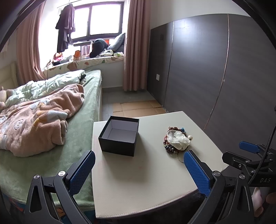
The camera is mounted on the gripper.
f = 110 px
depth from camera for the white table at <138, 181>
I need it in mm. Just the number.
235
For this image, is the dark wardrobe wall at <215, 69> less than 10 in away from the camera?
no
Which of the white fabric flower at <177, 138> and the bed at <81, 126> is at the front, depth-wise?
white fabric flower
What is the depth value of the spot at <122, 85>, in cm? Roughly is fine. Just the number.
177
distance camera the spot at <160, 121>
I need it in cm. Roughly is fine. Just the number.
44
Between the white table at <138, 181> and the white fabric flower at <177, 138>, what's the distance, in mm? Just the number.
173
